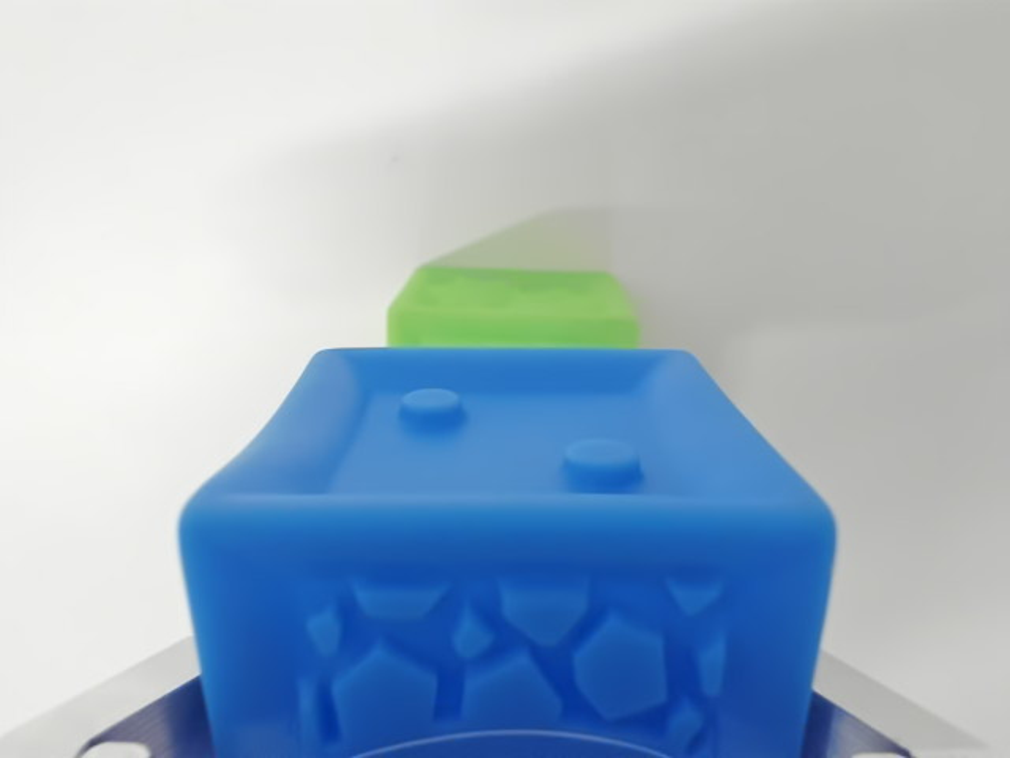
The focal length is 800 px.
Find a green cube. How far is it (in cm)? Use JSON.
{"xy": [447, 307], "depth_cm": 17.3}
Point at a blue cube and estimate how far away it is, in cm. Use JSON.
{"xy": [471, 544], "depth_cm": 6.9}
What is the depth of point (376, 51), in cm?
20.3
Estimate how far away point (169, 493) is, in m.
0.237
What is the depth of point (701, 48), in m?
0.203
